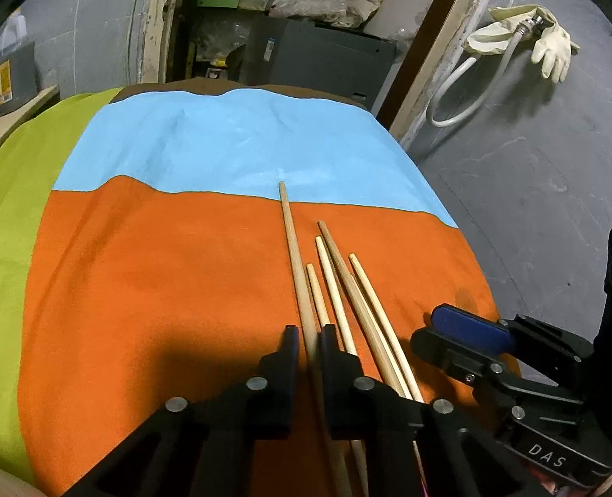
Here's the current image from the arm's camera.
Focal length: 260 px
Compare the spot at pixel <526, 240> with the spot at pixel <385, 132>: which one is closer to the camera?
(A) the spot at pixel <526, 240>
(B) the spot at pixel <385, 132>
B

Which one is more in the foreground, the spot at pixel <496, 343> or the spot at pixel <258, 181>?
(A) the spot at pixel <496, 343>
(B) the spot at pixel <258, 181>
A

does the spot at pixel <300, 189> exceed 3 in in distance from the camera
(A) No
(B) Yes
B

